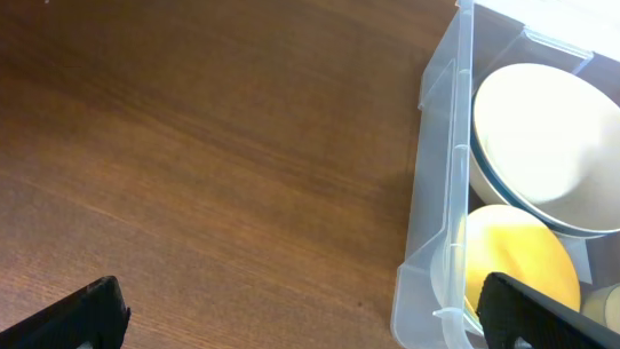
(1) Is point (x=419, y=142) or point (x=462, y=60) the nearer one?
Solution: point (x=462, y=60)
(2) Tell me how far into the scene point (x=196, y=185) sits, measured from the camera. In m, please.
Solution: 0.371
(3) Which is farther from the spot the photo was taken from, point (x=244, y=309) or point (x=311, y=128)?
Solution: point (x=311, y=128)
(4) Find the real distance, not the image one, between point (x=244, y=309) and point (x=232, y=29). In m, please.
Solution: 0.337
